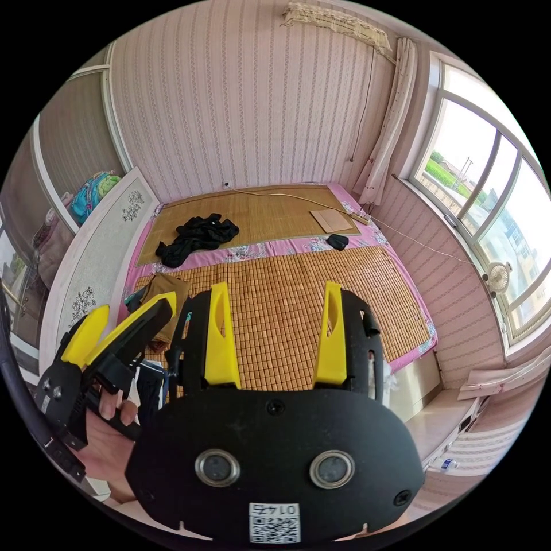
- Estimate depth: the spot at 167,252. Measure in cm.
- Estimated at 92.0 centimeters.
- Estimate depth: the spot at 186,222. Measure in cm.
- Estimated at 109.3 centimeters.
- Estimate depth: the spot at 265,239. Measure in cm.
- Estimated at 106.0 centimeters.
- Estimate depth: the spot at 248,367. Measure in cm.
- Estimated at 66.1 centimeters.
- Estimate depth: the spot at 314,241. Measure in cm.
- Estimated at 106.4 centimeters.
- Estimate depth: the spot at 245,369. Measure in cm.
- Estimated at 65.3 centimeters.
